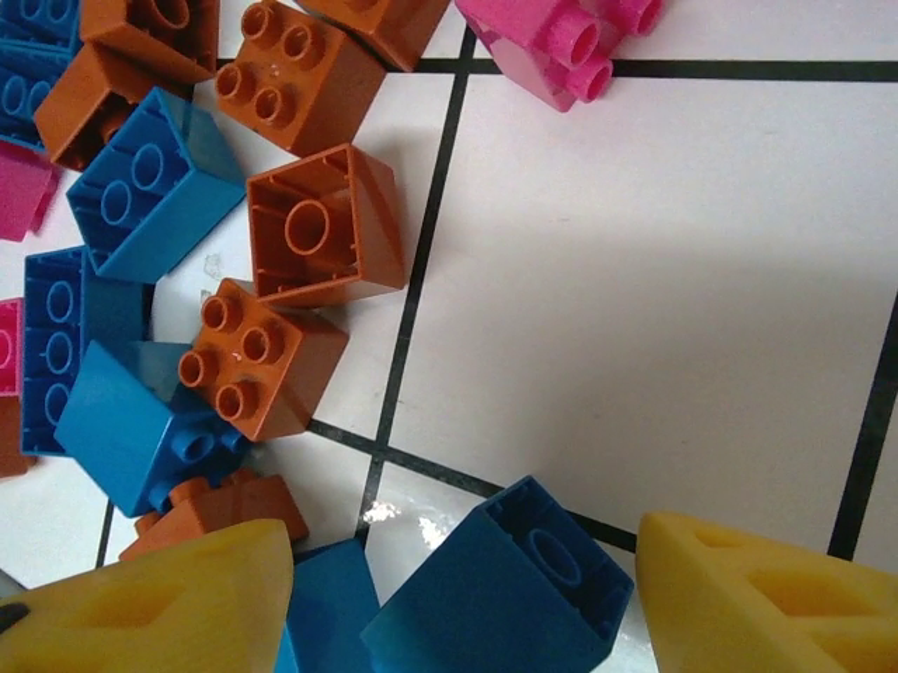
Q: Starting your eye at the blue brick at pixel x=163, y=182 in the image and moving it to the dark blue lego at pixel x=334, y=599, does your gaze move left or right?
A: Right.
Q: Shifting my gaze from the blue brick at pixel x=163, y=182 to the orange-brown brick at pixel x=300, y=83 in this shot, do my eyes move left or right?
A: Right.
